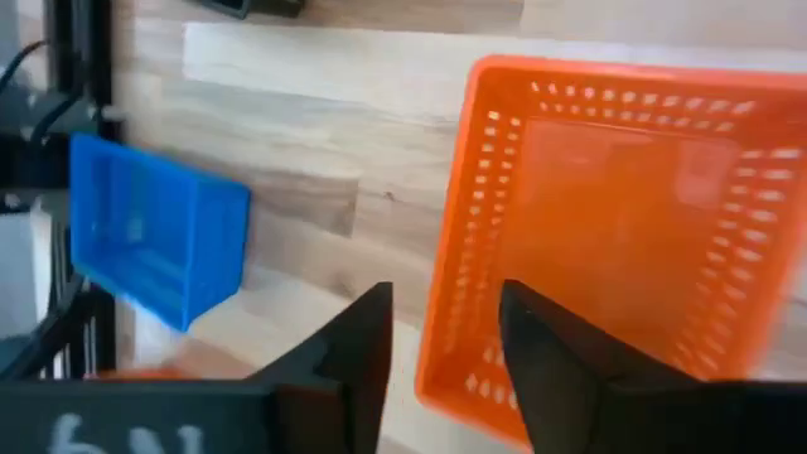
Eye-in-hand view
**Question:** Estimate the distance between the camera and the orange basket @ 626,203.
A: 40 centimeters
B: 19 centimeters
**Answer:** B

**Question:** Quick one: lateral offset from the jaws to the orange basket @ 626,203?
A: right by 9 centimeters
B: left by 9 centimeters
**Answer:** A

